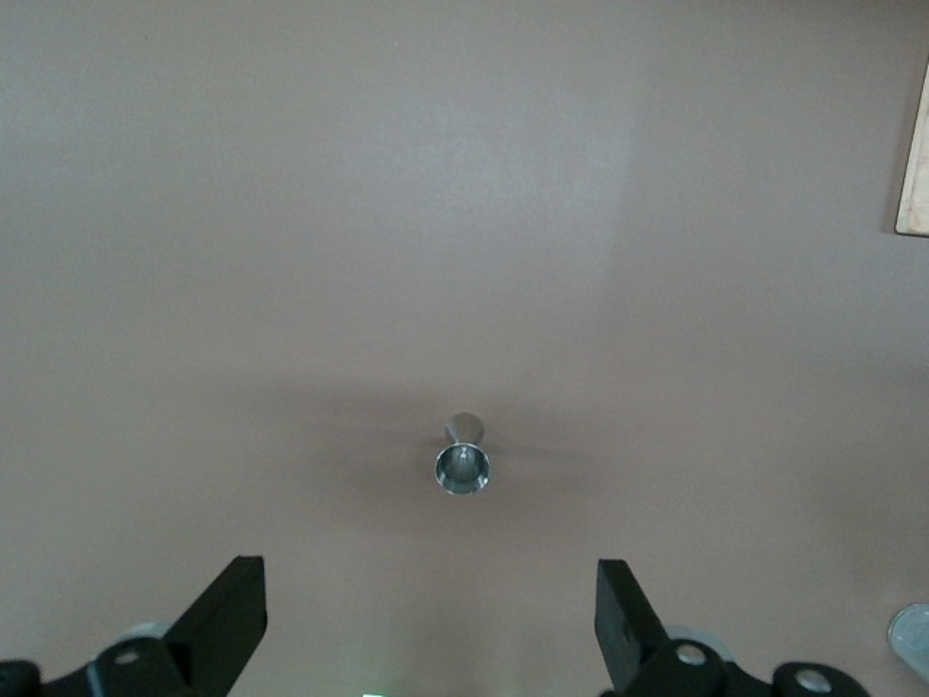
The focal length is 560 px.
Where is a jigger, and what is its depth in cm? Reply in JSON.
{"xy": [462, 465], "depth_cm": 57.0}
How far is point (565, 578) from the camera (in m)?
0.637
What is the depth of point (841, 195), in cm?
56.6
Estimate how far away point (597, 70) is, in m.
0.543
